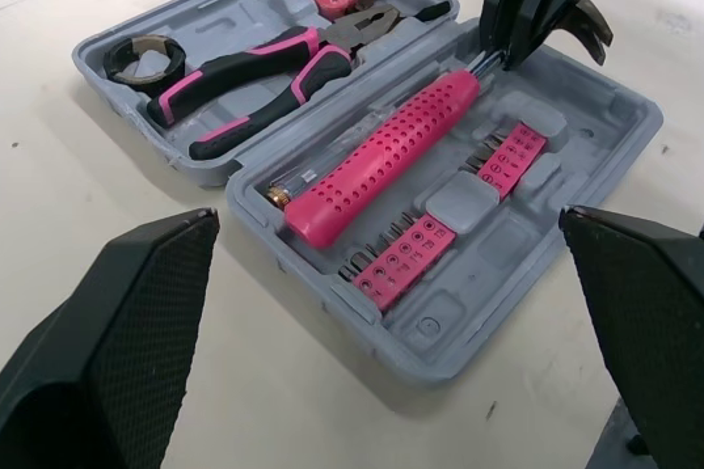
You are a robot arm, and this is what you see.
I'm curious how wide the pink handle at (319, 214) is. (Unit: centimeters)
2.1
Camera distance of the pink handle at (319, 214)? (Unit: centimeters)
19.5
